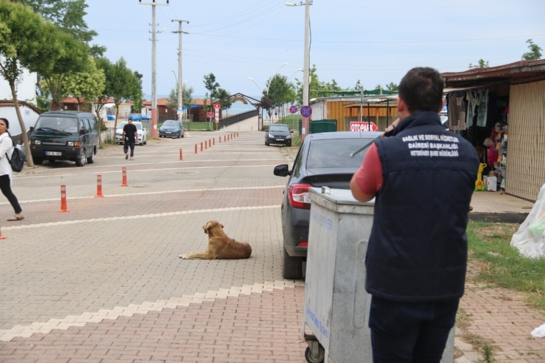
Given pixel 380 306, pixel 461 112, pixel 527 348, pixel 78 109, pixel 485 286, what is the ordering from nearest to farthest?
pixel 380 306 < pixel 527 348 < pixel 485 286 < pixel 461 112 < pixel 78 109

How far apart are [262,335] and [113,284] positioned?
260 cm

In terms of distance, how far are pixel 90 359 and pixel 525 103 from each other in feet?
40.8

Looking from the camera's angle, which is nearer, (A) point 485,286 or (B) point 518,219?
(A) point 485,286

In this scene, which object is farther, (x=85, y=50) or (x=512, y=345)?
(x=85, y=50)

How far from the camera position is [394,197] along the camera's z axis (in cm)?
300

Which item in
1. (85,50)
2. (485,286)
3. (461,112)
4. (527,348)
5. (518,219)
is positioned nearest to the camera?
(527,348)

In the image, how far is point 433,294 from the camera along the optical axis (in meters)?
3.02

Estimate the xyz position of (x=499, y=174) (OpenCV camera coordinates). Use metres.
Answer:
(5.71, -0.18, 16.50)

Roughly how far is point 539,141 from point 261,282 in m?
8.64

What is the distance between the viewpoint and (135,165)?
28.6 metres

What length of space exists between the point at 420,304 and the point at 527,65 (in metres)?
10.4

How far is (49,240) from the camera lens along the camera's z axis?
1077 cm

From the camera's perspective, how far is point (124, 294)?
7281mm

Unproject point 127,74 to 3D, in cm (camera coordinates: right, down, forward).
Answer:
(-981, -722, 4434)

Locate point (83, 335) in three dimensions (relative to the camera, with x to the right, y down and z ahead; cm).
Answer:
(-166, 135, 575)

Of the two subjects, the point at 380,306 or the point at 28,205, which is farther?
the point at 28,205

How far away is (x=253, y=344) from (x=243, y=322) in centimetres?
66

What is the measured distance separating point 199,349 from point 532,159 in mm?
11070

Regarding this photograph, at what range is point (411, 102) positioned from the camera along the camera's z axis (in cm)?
313

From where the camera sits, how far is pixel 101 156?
34.7m

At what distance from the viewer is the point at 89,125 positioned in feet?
94.5

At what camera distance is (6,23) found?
23141 mm
